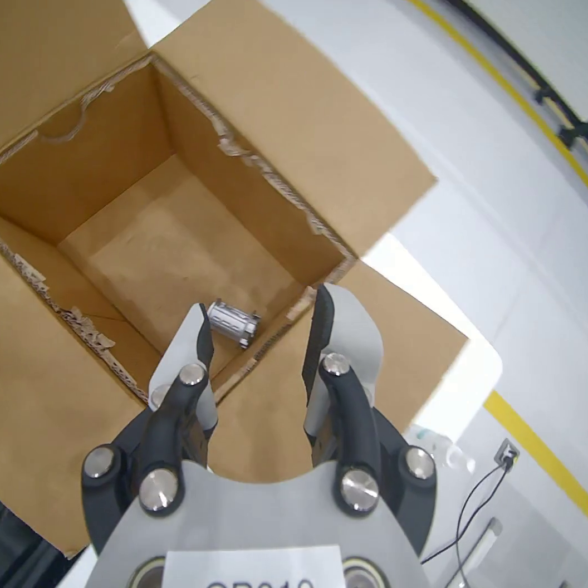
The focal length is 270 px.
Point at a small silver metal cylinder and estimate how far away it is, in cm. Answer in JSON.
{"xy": [231, 322], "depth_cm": 34.3}
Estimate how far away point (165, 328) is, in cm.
37.7
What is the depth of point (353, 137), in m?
0.270
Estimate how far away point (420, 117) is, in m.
1.306
